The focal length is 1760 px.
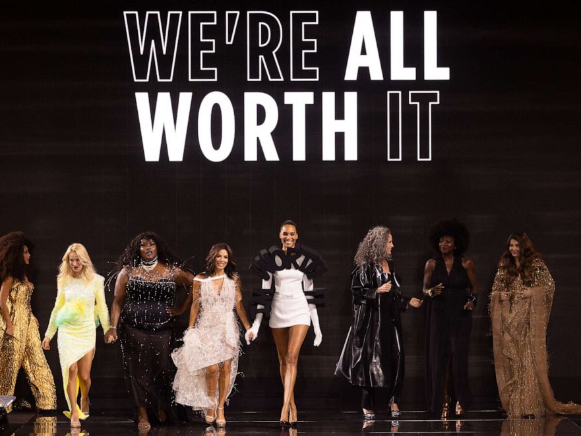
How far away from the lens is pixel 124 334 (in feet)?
55.6

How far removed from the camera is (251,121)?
19.4 meters

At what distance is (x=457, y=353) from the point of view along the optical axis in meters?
17.7

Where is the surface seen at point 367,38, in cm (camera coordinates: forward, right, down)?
(1944, 85, -198)

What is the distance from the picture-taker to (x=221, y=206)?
19.3 metres

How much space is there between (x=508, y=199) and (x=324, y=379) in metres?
2.83

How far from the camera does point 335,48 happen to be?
63.8 feet

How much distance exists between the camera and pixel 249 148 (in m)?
19.4

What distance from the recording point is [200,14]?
64.0ft

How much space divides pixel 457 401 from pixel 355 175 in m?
3.02

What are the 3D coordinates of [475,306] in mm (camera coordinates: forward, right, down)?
(19198, 2024, 965)

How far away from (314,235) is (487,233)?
1.88 metres

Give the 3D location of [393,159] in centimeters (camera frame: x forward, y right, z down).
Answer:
(1940, 114, -65)

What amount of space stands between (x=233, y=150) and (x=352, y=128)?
4.39 ft

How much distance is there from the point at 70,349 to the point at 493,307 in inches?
170

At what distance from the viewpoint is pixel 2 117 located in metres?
19.5

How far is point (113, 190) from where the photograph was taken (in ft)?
63.4

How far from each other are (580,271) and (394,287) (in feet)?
9.04
